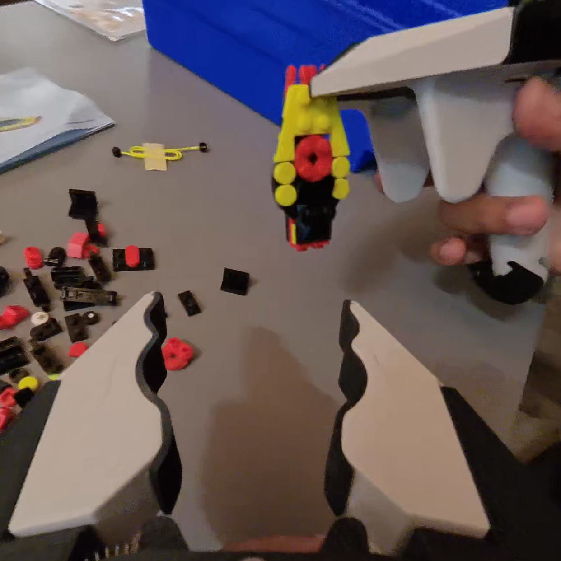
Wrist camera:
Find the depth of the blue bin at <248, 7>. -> Depth: 318 millimetres.
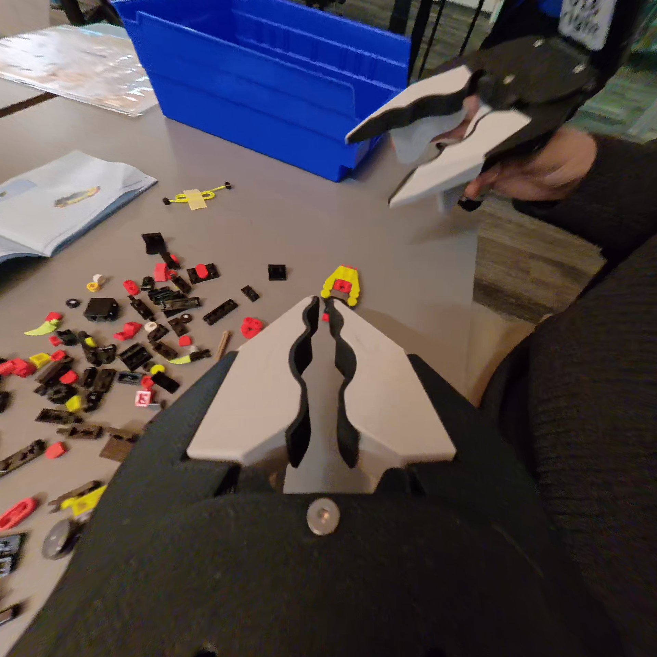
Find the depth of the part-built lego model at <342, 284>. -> Depth: 246 millimetres.
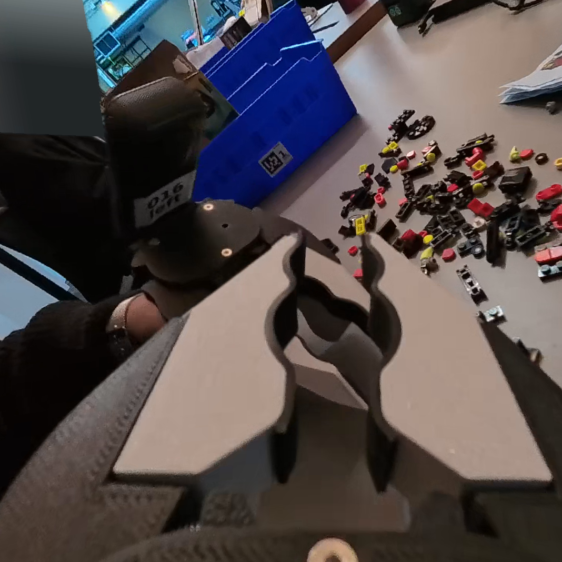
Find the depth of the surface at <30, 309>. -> Depth: 4363 millimetres.
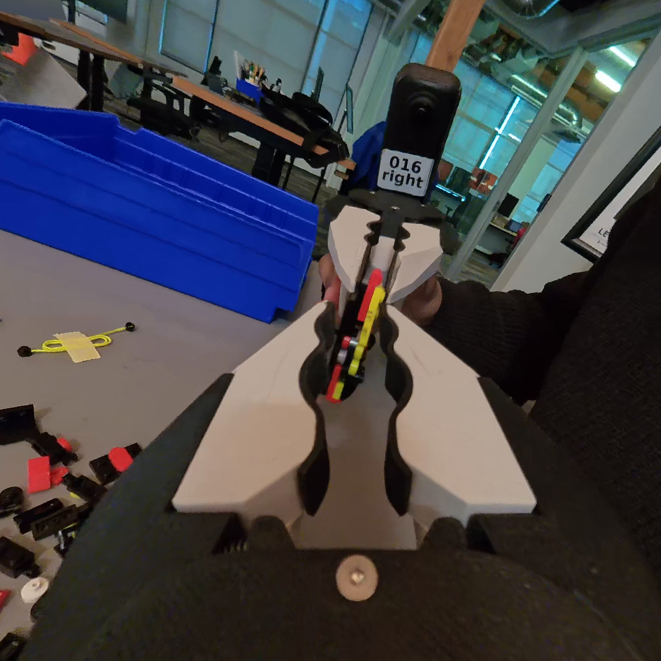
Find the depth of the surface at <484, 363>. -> Depth: 358 millimetres.
